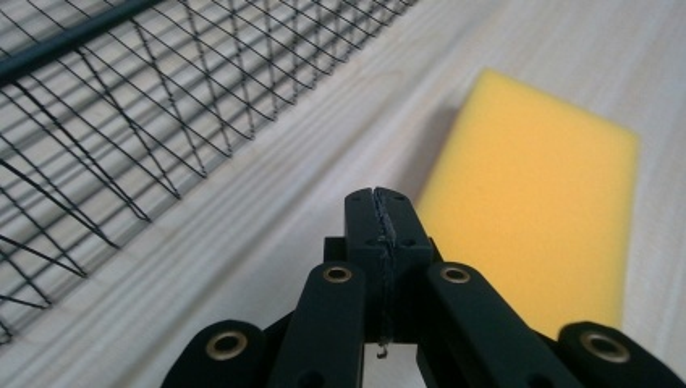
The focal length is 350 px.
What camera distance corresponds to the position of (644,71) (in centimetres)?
20.6

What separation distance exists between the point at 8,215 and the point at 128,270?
0.050 metres

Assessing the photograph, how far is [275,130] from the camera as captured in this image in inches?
6.28

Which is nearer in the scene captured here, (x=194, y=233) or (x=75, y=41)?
(x=75, y=41)

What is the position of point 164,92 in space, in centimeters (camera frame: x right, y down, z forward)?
(-8.3, -4.7, 16.1)

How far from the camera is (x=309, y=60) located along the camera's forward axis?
18.0 centimetres

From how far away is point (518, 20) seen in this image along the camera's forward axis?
0.215m

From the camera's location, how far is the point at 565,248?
0.123 metres

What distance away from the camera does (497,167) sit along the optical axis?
0.135m

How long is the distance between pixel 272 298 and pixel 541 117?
0.132m

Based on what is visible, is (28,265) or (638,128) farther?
(638,128)

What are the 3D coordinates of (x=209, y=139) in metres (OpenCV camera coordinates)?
(-0.058, -0.024, 0.153)

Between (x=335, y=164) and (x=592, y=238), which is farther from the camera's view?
(x=335, y=164)

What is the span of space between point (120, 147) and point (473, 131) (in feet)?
0.478

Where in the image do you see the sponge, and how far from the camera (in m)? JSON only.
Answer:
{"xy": [536, 201], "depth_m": 0.130}

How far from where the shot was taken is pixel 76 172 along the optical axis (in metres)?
0.140

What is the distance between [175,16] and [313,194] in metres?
0.126

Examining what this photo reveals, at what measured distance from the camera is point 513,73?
0.634ft
